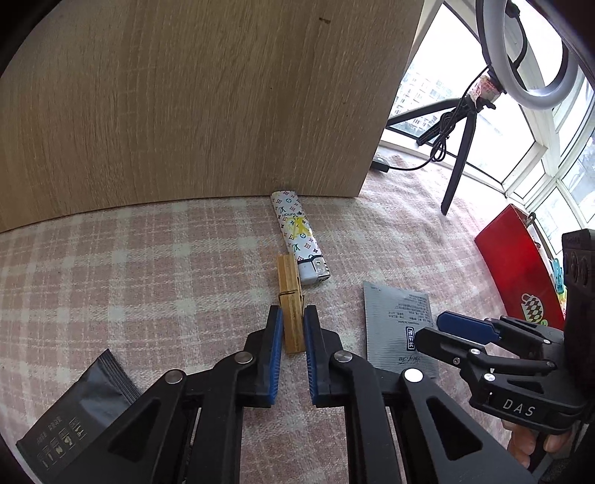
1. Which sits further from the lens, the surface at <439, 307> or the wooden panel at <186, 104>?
the surface at <439, 307>
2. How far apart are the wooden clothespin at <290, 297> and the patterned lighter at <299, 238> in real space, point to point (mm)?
48 millimeters
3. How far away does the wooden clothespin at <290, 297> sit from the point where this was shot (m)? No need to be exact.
0.13 meters
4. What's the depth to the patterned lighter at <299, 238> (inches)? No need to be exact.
6 inches
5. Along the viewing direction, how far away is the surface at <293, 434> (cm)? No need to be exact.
10 centimeters
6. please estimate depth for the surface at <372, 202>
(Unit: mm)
231 millimeters
